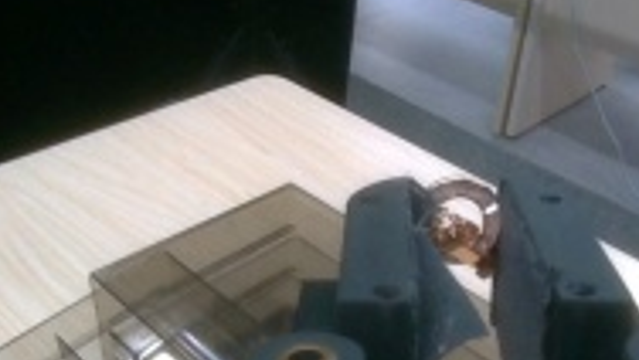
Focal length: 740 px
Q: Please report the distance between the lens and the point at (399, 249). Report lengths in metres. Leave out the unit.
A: 0.086
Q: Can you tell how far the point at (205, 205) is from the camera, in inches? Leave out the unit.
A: 23.3
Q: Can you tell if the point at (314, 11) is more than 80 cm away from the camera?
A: Yes
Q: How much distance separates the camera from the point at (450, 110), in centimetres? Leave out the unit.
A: 208.4
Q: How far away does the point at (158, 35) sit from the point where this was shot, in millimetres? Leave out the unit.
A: 1326
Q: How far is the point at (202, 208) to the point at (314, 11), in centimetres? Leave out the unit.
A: 97.5
